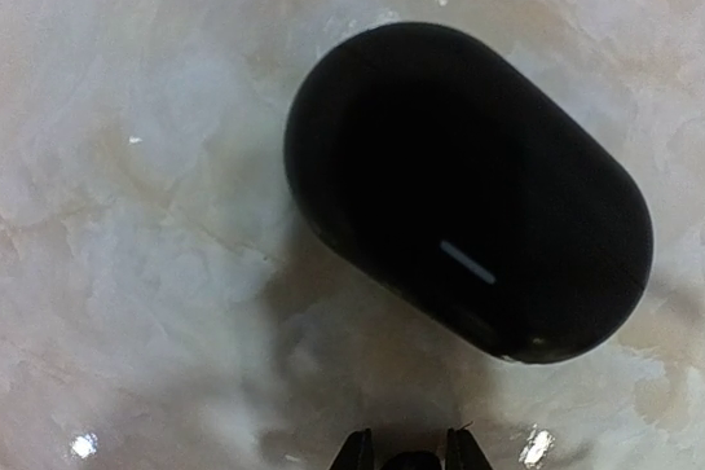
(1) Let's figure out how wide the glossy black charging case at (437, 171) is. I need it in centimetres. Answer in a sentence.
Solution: The glossy black charging case at (437, 171) is roughly 3.7 centimetres across.
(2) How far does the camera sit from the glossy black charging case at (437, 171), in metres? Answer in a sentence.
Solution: In this image, the depth of the glossy black charging case at (437, 171) is roughly 0.058 metres.
